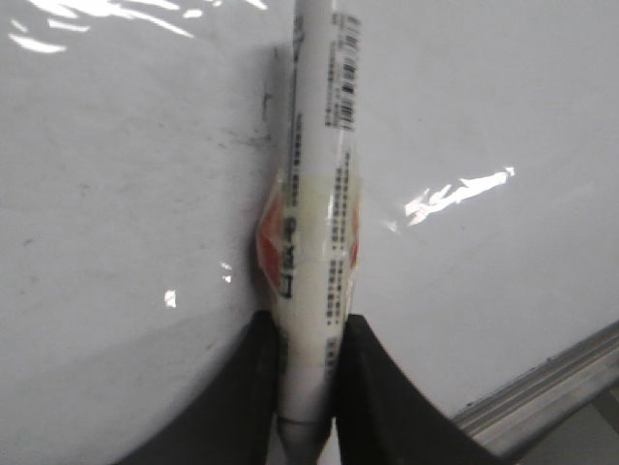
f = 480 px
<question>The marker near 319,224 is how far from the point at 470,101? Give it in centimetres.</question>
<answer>~9.6cm.</answer>
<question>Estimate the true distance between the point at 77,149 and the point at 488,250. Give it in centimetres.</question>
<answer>~13.0cm.</answer>
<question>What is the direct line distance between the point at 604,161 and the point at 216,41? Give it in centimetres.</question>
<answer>~15.7cm.</answer>
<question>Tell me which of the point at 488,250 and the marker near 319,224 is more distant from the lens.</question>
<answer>The point at 488,250.</answer>
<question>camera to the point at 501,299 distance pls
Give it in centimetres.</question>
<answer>~16.6cm.</answer>
